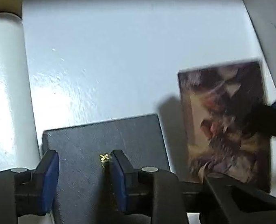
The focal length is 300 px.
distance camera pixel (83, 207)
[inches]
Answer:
About 6.7 inches from the camera.
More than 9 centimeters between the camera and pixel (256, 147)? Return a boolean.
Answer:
true
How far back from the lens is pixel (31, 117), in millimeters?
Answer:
It's about 187 millimeters away.
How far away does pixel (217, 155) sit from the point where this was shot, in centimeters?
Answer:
Around 19.3 centimeters.
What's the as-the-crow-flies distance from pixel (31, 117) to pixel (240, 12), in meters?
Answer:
Approximately 0.238 meters.
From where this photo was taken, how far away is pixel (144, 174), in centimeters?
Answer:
Depth: 11.5 centimeters.
